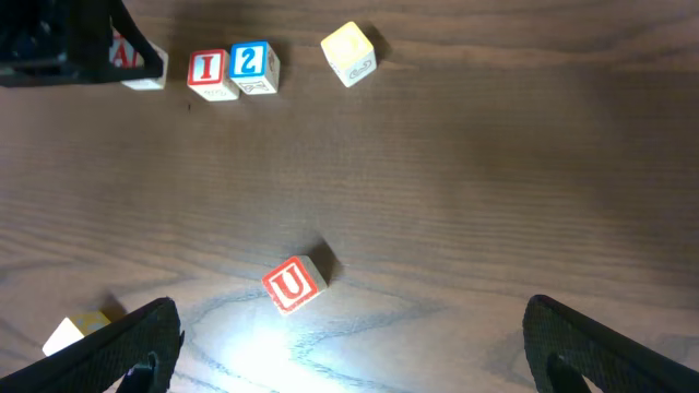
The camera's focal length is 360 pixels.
To line up with the pale block at x=79, y=325, the gripper must shift left.
To line up with the white block at x=210, y=82, the gripper must shift left.
For the arm to point straight at the pale block at x=79, y=325, its up/down shift in the gripper's own frame is 131 mm down.
Projected onto the approach axis, the distance from the fingertips to the pale block at x=79, y=325 comes to 129 mm.
